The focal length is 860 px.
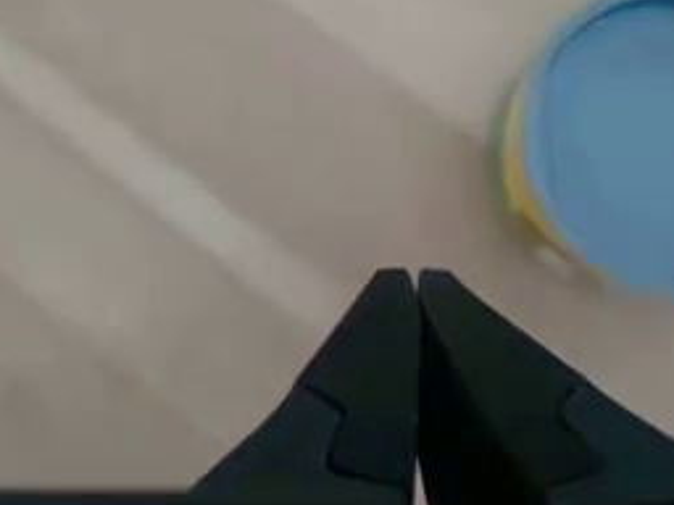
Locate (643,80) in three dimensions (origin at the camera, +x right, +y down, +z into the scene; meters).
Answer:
(0.061, -0.034, 0.167)

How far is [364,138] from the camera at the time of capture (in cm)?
19.5

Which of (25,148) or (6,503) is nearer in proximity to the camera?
(6,503)

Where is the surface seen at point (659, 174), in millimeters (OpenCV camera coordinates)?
(63, -15, 167)

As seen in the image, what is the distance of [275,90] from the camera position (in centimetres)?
19.5

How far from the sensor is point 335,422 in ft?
0.223

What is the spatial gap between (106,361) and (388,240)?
6.8 centimetres

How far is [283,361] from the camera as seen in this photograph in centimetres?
19.3

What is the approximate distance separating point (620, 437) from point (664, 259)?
108mm

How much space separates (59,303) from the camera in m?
0.193

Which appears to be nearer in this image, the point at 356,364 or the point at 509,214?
the point at 356,364

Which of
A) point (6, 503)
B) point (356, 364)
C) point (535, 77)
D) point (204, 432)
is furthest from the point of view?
point (204, 432)

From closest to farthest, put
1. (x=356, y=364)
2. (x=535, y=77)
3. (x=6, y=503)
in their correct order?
(x=6, y=503) < (x=356, y=364) < (x=535, y=77)

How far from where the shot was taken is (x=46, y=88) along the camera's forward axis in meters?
0.195

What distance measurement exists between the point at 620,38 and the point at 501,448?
4.81 inches

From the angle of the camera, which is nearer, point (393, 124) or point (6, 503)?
point (6, 503)

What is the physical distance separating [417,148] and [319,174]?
23 mm

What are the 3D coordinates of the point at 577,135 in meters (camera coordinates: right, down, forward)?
(0.047, -0.023, 0.167)

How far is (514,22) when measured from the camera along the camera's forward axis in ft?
0.643

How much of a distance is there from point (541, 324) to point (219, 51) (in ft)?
0.315

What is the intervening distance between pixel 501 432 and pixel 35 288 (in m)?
0.148

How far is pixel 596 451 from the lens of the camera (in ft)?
0.211

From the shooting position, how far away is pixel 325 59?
195mm
